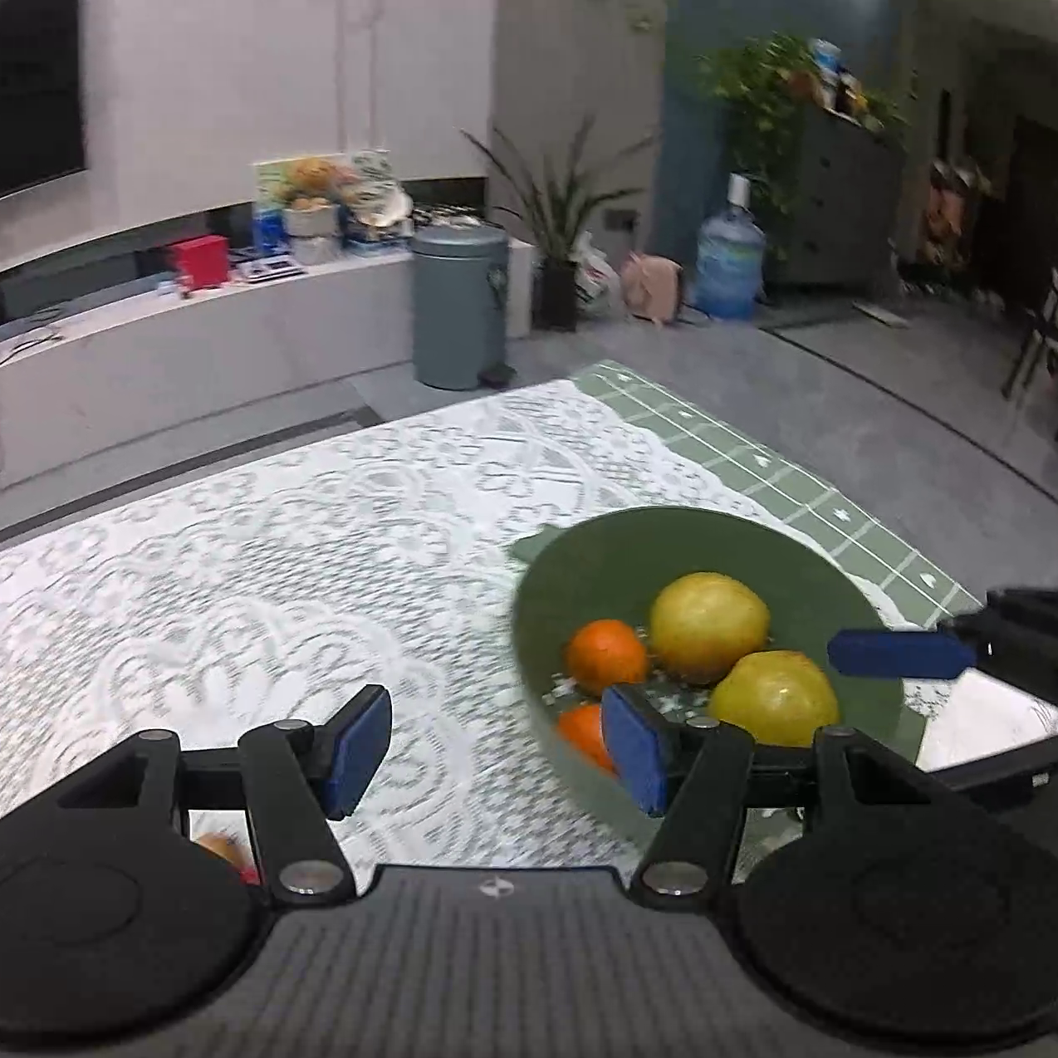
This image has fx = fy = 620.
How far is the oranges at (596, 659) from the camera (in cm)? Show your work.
True size ≈ 4.4 cm
Opposite edges: (565, 671), (641, 642)
Apparent size = √((641 − 565)² + (671 − 642)²) = 81 px
Depth = focal length × true size ÷ apparent size = 620 × 4.4 ÷ 81 = 33.7 cm
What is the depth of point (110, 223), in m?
1.216
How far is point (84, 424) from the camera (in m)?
1.248
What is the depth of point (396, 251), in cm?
154.3
